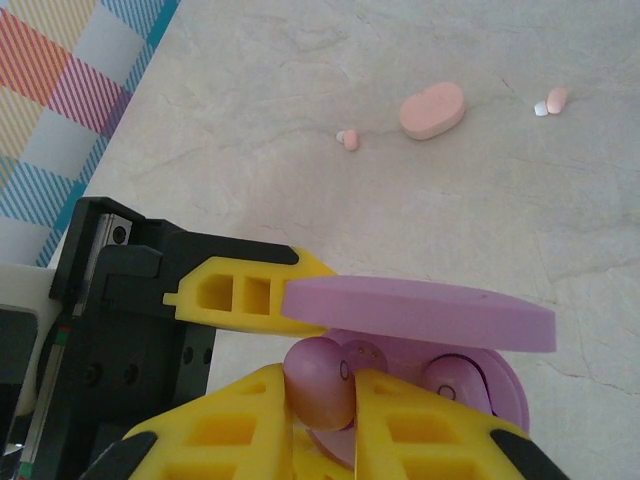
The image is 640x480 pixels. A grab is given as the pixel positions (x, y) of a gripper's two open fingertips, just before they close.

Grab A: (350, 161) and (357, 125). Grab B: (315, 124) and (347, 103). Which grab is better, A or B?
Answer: A

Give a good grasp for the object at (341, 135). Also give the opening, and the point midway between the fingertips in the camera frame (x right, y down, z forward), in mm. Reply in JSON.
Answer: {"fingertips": [[333, 152], [367, 130]], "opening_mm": 42, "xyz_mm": [37, -105, 413]}

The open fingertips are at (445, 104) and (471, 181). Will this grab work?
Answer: No

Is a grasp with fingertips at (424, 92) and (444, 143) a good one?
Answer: Yes

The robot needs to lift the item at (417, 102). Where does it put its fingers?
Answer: [[417, 89], [455, 144]]

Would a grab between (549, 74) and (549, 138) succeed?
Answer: Yes

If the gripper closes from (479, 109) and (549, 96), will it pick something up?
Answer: No

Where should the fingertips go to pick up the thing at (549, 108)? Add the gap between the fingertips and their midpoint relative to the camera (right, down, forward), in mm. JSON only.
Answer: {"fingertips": [[549, 85], [550, 126]], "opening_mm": 39, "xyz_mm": [201, -116, 334]}

